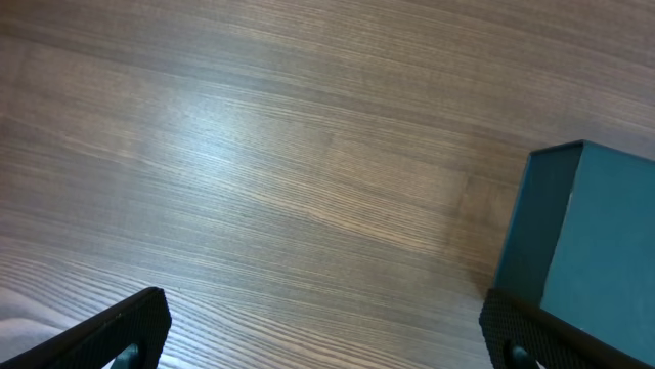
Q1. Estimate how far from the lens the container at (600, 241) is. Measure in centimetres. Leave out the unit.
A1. 30.3

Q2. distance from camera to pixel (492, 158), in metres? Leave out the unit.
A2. 0.386

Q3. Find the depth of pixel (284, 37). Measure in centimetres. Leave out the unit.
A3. 38.7

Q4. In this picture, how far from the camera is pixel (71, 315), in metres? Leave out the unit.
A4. 0.370

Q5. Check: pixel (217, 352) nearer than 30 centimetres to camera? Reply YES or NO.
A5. NO

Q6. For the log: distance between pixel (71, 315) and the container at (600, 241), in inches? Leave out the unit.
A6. 21.8

